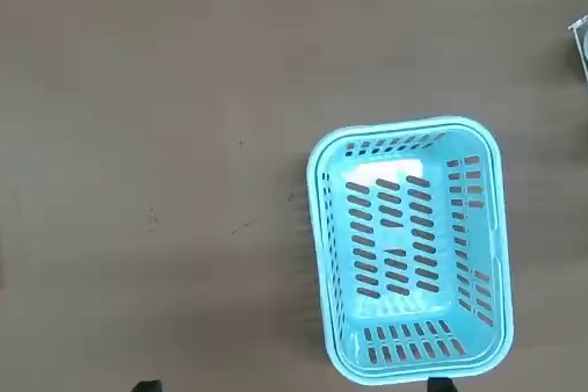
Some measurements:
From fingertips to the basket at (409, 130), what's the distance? 35.2 centimeters
